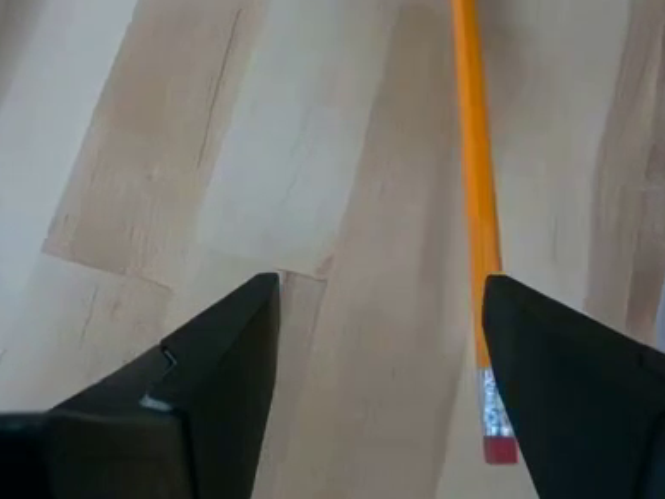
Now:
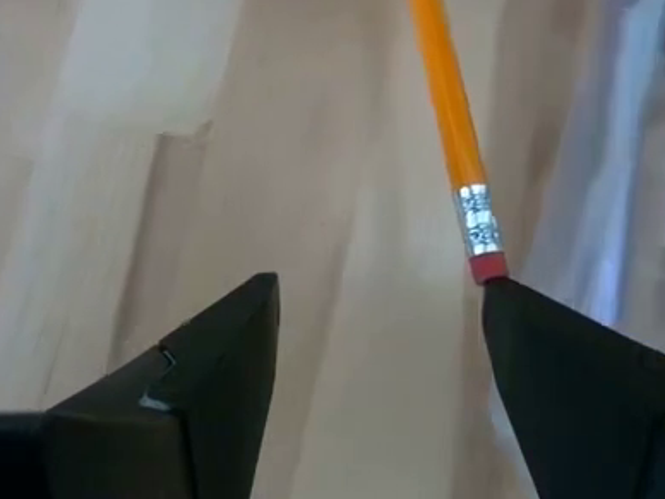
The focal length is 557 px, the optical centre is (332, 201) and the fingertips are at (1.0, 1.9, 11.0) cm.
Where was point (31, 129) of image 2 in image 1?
[175, 263]
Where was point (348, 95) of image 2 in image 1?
[454, 238]
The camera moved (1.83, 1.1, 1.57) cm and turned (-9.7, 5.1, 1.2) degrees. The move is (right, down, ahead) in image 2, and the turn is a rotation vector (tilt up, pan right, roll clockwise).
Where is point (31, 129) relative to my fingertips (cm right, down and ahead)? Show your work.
Same point in image 1: (175, 263)
Lens distortion: small
Corrected for the turn = (175, 263) rotated by (9.7, -5.1, -1.2) degrees = (121, 173)
Disparity in x = 121 - 31 = 90 px
Pixels from centre = 121 - 332 = -211 px
Depth = (focal length * move right - pixels from centre * move ahead) / disparity = (557 * 1.83 - (-211) * 1.57) / 90 = (1019.31 - (-331.27)) / 90 = 1350.58 / 90 = 15.0 cm
Right of the camera = (x - centre x) * depth / focal length = (31 - 332) * 15.0 / 557 = -8.1 cm
Down from the camera = (y - centre y) * depth / focal length = (129 - 201) * 15.0 / 557 = -1.9 cm
Offset = (right, down, depth) - fingertips = (-8.1, -1.9, 15.0) - (1.0, 1.9, 11.0) = (-9.1, -3.8, 4.0) cm
If I closed now, would that point be between the fingertips? no
